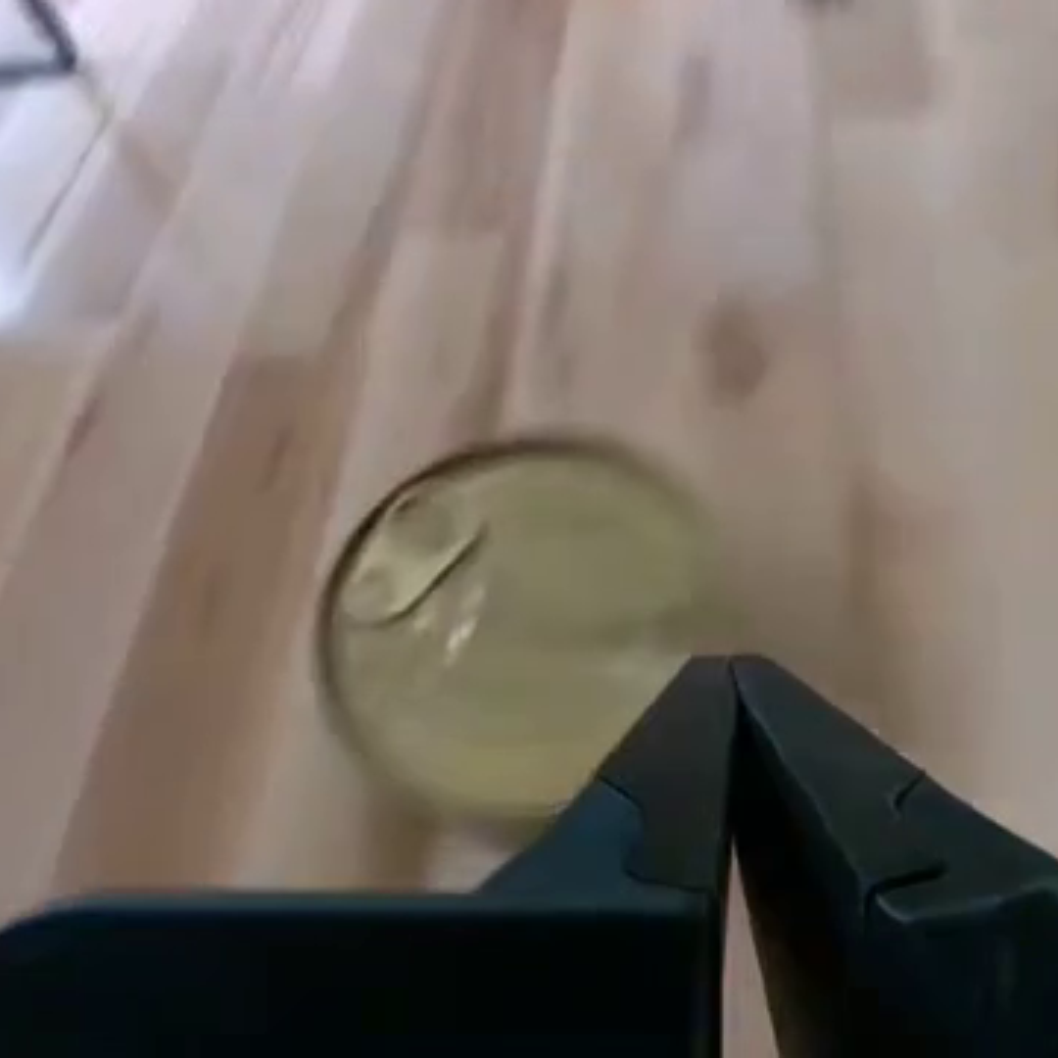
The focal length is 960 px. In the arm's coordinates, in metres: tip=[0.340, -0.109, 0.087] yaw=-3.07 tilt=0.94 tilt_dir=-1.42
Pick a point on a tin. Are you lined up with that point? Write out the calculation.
Tin: at (512, 615)
Spot straight below the gripper: (756, 904)
Offset right in the picture ~ -0.055 m
Offset up in the picture ~ 0.068 m
Picture right, in the arm's axes = (cos(yaw), sin(yaw)) = (cos(-3.07), sin(-3.07)) = (-0.997, -0.072)
Picture up, in the arm's axes = (-sin(yaw), cos(yaw)) = (0.072, -0.997)
Move = offset right * picture right + offset up * picture up = -0.055 * (-0.997, -0.072) + 0.068 * (0.072, -0.997) = (0.060, -0.064) m
Goal = tip + move = (0.340, -0.109) + (0.060, -0.064) = (0.400, -0.173) m
Distance to move = sqrt(0.060**2 + (-0.064)**2) = 0.088 m
Lined up (within 0.02 m)? 0.088 >= 0.02, so no
